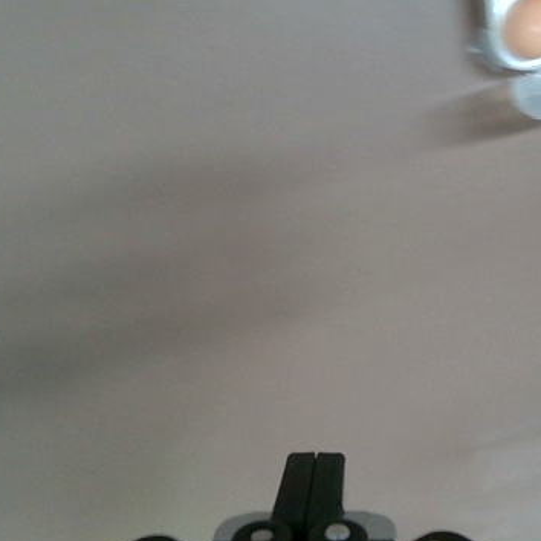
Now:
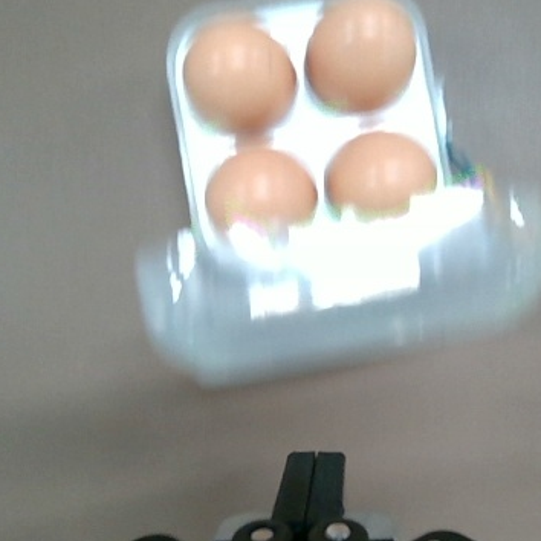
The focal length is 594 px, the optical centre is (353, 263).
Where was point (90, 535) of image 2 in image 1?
[404, 219]
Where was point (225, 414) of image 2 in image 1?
[477, 151]
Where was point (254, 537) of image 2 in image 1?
on the gripper
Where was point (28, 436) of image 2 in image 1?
[372, 166]
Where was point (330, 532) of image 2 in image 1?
on the gripper
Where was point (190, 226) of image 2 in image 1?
[464, 39]
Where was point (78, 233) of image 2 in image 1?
[401, 44]
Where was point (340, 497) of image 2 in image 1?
on the gripper
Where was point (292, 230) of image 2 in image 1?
out of view
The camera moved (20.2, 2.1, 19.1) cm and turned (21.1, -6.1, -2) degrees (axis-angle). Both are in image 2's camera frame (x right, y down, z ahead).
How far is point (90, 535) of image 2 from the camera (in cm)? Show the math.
In image 1: (404, 219)
Lens distortion: small
Without the rotation = (404, 219) rotated by (-21.1, 6.1, 2) degrees = (470, 447)
Disparity in x = 470 − 90 = 380 px
Pixels from centre = 470 − 353 = 117 px
Depth = (focal length × move right − pixels from centre × move ahead) / disparity = (594 × 20.2 − 117 × 19.1) / 380 = (11998.8 − 2234.7) / 380 = 9764.1 / 380 = 25.7 cm
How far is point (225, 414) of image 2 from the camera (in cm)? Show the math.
In image 1: (477, 151)
Lens distortion: small
Without the rotation = (477, 151) rotated by (-21.1, 6.1, 2) degrees = (546, 378)
Disparity in x = 546 − 225 = 321 px
Pixels from centre = 546 − 353 = 193 px
Depth = (focal length × move right − pixels from centre × move ahead) / disparity = (594 × 20.2 − 193 × 19.1) / 321 = (11998.8 − 3686.3) / 321 = 8312.5 / 321 = 25.9 cm
